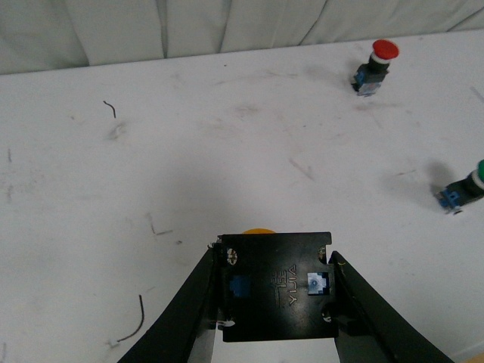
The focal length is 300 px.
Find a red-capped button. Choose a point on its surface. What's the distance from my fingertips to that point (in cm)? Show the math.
Where the fingertips would meet: pixel (269, 249), depth ≈ 10.2 cm
Red-capped button: pixel (386, 49), depth ≈ 41.5 cm
Forward = object depth - fingertip depth = 41.5 - 10.2 = 31.3 cm
Right of the fingertips ≈ 19.0 cm
Down from the fingertips ≈ -21.1 cm
Total distance = √(forward² + right² + down²) = √(31.3² + 19.0² + (-21.1)²) = 42.3 cm
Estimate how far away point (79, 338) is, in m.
0.26
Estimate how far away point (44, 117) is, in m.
0.38
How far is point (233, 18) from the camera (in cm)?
41.4
